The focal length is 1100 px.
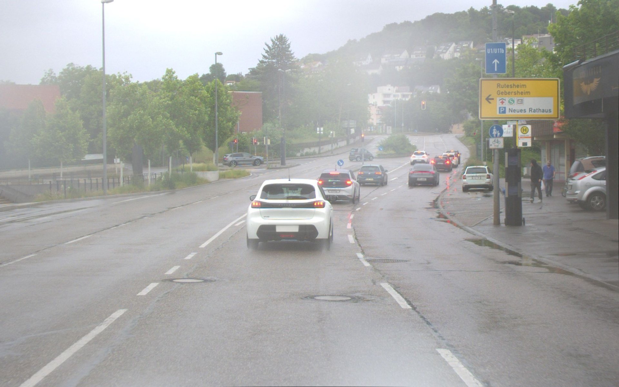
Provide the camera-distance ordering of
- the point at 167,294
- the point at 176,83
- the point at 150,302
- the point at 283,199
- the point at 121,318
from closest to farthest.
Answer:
1. the point at 121,318
2. the point at 150,302
3. the point at 167,294
4. the point at 283,199
5. the point at 176,83

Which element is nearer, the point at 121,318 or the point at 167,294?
the point at 121,318

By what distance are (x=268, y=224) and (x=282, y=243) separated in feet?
1.52

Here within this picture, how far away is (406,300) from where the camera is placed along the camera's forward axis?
45.1 feet

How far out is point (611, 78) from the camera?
31.2 m

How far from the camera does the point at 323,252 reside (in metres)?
21.5

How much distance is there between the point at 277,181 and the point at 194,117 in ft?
159

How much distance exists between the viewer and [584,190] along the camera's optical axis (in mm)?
37213

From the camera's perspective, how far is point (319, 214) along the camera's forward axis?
21.4 meters

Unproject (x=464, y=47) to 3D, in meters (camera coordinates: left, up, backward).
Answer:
(-4.55, 4.08, -31.95)

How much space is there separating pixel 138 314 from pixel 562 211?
2698 centimetres

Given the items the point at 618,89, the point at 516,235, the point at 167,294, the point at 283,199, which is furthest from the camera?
the point at 618,89

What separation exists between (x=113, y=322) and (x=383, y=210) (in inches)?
838

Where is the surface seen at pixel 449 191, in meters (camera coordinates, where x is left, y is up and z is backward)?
(-4.15, -0.06, -32.30)

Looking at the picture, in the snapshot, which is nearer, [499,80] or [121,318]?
[121,318]

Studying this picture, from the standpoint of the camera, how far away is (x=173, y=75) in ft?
231

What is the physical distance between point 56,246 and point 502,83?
14.1 m

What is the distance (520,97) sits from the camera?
31781mm

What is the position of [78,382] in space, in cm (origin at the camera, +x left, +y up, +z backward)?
(169, -141, -815)

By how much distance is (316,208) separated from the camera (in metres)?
21.5

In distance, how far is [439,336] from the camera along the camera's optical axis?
1063 centimetres

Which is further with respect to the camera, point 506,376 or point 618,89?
point 618,89

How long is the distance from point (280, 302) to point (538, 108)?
2000cm
